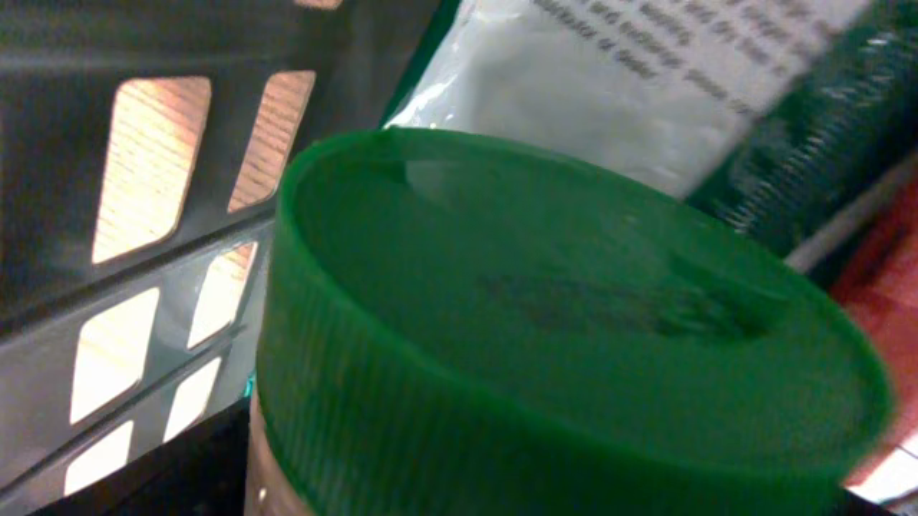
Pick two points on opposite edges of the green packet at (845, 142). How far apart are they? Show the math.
Physical size: about 1.9 cm
Edge pixels: (791, 92), (880, 175)
Size in pixels = sqrt((880 - 791)^2 + (175 - 92)^2) = 122 px
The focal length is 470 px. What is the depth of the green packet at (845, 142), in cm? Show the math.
Depth = focal length * physical size / size in pixels = 470 * 1.9 / 122 = 7.3 cm
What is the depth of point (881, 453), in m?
0.089
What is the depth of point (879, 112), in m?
0.069
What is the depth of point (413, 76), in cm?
8.2
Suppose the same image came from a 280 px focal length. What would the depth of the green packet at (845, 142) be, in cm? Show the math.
Depth = focal length * physical size / size in pixels = 280 * 1.9 / 122 = 4.4 cm
